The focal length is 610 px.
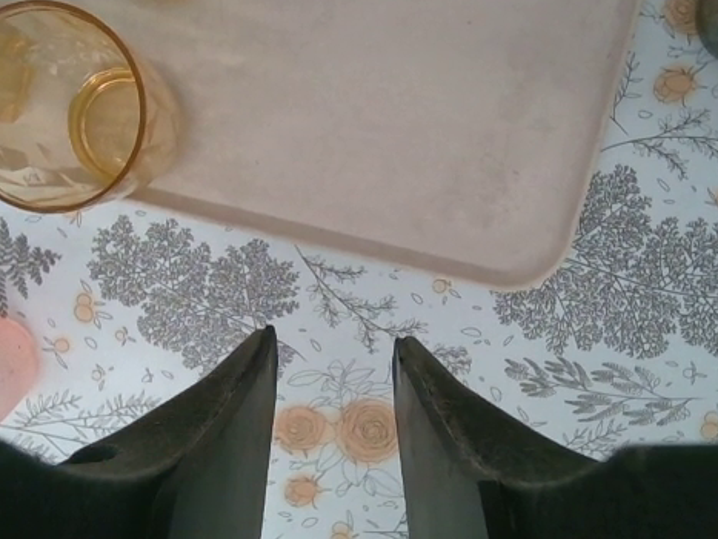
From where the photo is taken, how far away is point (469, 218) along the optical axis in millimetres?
329

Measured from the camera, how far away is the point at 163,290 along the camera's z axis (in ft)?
1.12

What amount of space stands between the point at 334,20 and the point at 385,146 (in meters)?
0.07

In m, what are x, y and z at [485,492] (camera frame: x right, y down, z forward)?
(0.012, 0.020, 0.055)

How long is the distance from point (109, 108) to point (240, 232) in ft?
0.32

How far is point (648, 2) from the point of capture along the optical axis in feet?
1.03

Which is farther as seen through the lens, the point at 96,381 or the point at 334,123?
the point at 96,381

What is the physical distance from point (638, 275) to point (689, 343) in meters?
0.05

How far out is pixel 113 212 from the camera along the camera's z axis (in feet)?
1.10

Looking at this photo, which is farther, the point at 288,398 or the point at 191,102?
the point at 288,398

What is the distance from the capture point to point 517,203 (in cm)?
32.7

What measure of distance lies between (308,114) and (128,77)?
0.10 metres

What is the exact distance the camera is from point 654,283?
33.6cm

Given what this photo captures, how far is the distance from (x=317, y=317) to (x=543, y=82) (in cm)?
17.5

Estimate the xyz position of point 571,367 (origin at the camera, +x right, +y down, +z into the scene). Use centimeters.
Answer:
(11.9, 5.5, 34.3)

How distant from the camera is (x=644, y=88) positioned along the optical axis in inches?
12.66

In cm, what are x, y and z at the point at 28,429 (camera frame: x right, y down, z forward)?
(-19.8, 9.6, 35.3)

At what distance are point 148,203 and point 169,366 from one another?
9.4 cm

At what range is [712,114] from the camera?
32.3 cm

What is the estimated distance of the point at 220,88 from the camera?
1.055ft

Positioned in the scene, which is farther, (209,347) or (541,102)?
(209,347)
